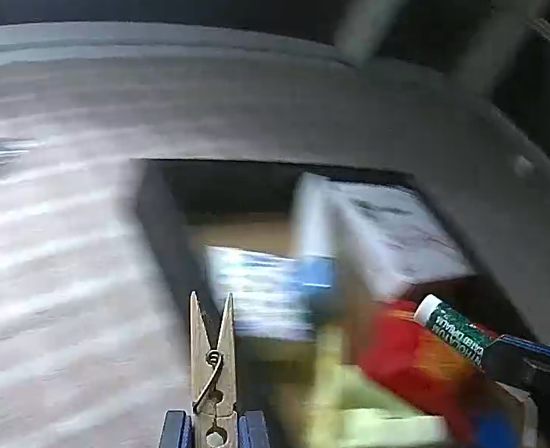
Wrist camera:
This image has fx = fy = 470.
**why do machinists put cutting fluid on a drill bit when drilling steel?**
It cools and lubricates the cutting edge so the bit lasts longer and cuts cleaner.

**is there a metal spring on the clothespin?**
yes, it has one

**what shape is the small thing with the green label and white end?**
a cylinder

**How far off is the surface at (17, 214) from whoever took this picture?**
Approx. 291 mm

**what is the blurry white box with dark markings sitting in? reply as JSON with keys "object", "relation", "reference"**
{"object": "white box", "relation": "in", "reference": "black open-top bin"}

